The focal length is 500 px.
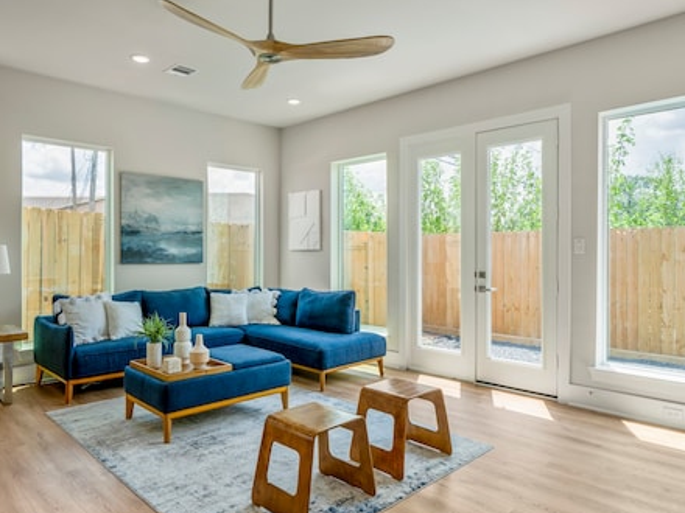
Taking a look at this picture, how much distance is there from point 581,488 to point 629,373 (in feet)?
4.95

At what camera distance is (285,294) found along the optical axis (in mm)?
5741

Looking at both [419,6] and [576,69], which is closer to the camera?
[419,6]

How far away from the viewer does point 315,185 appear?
6.29m

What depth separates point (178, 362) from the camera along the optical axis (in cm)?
340

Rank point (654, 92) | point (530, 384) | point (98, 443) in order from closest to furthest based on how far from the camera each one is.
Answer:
point (98, 443) → point (654, 92) → point (530, 384)

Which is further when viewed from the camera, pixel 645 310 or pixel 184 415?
pixel 645 310

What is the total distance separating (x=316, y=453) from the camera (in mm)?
3105

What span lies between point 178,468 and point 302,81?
359cm

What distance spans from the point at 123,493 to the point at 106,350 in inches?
75.3

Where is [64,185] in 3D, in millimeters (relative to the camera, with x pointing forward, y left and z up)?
(4845, 2787, 710)

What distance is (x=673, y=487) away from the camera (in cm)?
282

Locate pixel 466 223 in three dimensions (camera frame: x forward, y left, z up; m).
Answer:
(4.86, -1.16, 0.32)

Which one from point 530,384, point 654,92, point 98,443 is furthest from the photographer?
point 530,384

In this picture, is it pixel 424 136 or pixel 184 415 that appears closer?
pixel 184 415

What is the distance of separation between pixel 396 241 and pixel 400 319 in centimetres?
83

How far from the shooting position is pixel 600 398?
13.3 feet

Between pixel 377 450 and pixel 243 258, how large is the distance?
3941 mm

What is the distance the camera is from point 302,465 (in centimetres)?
226

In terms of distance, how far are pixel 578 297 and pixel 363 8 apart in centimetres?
278

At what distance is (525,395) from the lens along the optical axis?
4459 mm

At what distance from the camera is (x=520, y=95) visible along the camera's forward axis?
14.7 feet

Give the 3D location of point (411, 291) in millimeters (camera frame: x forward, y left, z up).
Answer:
(5323, -711, -364)
